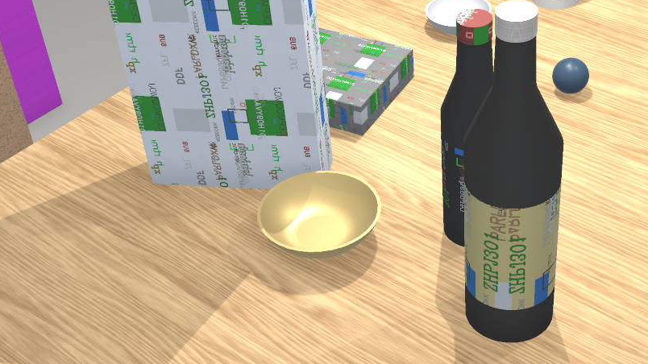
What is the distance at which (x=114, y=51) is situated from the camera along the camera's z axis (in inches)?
112.25

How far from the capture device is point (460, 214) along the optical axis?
3.202 feet

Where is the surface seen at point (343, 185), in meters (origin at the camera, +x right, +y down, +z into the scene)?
(0.020, 0.004, 1.050)

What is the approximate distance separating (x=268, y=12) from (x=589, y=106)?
399mm

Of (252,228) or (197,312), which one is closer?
(197,312)

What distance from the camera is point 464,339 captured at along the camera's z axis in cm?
90.9

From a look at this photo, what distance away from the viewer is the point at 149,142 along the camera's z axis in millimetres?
1080

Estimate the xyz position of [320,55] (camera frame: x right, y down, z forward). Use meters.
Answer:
(-0.004, -0.123, 1.034)

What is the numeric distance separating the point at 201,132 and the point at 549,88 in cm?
40.0

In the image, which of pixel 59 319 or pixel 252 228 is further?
pixel 252 228

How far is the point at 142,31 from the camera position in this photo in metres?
0.994

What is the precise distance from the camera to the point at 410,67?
1213 mm

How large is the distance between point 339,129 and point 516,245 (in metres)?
0.372

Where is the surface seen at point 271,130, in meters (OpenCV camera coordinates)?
(-0.052, -0.051, 1.041)

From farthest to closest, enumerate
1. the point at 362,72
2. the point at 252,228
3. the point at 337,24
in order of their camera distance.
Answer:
the point at 337,24 > the point at 362,72 > the point at 252,228

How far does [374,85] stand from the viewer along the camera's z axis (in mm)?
1153

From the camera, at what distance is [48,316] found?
0.977 m

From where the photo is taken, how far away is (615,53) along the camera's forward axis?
4.034 ft

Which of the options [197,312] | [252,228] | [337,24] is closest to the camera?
[197,312]

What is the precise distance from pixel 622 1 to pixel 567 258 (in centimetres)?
47.8

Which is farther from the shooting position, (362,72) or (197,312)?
(362,72)

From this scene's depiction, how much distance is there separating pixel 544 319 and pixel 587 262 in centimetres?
9.7

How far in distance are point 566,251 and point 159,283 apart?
38.0cm
